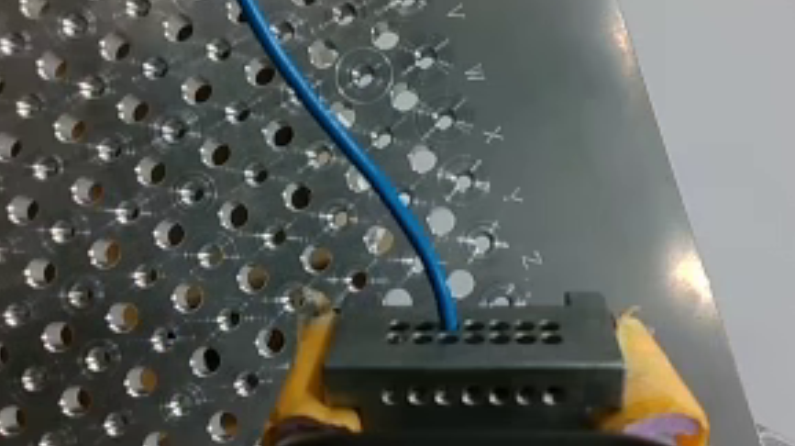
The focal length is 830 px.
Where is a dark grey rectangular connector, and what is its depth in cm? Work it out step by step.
Location: (524, 373)
Endpoints: (325, 365), (619, 361)
Apparent size = √((619 − 325)² + (365 − 361)²) = 294 px
Actual size ≈ 3.8 cm
Depth = focal length × actual size ÷ apparent size = 830 × 3.8 ÷ 294 = 10.7 cm
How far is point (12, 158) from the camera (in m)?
0.25
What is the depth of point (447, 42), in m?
0.26
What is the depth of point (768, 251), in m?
0.26
